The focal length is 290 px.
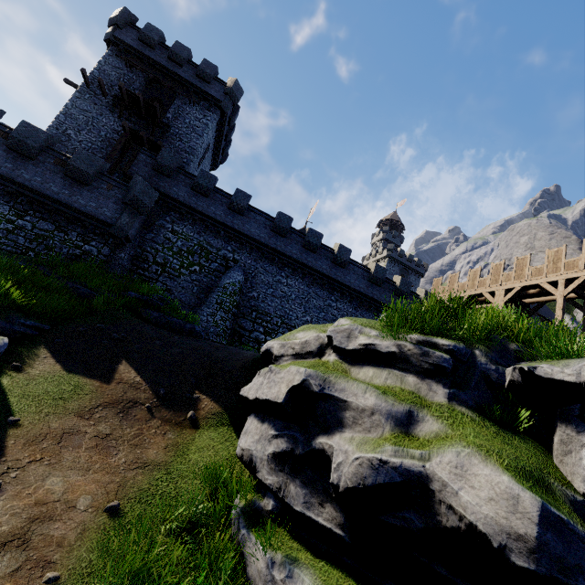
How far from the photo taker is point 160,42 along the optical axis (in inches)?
1012

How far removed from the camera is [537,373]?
14.6 ft

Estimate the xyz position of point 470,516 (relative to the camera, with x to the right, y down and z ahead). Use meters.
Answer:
(2.43, 3.07, 4.00)

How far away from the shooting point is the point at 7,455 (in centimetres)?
589

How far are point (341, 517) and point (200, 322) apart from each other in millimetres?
17078

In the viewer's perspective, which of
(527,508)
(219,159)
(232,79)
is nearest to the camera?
(527,508)

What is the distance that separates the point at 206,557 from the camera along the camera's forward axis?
5598 millimetres

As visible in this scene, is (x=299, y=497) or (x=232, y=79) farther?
(x=232, y=79)

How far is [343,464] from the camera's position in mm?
5031

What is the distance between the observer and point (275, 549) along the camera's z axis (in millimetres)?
5449

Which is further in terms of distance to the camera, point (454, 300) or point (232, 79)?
point (232, 79)

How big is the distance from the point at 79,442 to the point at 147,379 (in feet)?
11.2

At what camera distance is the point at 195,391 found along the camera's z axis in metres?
10.9

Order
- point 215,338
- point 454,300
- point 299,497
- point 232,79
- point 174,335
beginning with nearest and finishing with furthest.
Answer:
point 299,497, point 454,300, point 174,335, point 215,338, point 232,79

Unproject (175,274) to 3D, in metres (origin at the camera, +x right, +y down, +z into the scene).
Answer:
(-8.67, -1.33, 21.75)

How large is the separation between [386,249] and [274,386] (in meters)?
65.3

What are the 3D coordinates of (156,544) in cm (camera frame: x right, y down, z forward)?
(-248, 459, 534)

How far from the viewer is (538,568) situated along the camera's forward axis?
354 cm

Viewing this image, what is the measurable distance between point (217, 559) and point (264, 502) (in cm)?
126

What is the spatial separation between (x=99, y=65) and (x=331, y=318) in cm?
2847

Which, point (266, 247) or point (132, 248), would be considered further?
point (266, 247)

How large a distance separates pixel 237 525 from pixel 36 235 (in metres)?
19.1

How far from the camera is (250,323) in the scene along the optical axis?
75.8 ft
